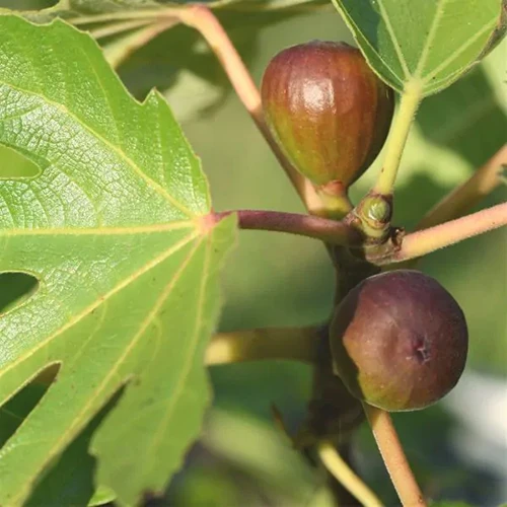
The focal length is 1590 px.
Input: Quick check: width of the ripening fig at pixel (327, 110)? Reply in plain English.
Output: Somewhere near 3.7 cm.
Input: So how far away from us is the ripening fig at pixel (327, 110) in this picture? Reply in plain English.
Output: Roughly 47.6 cm.
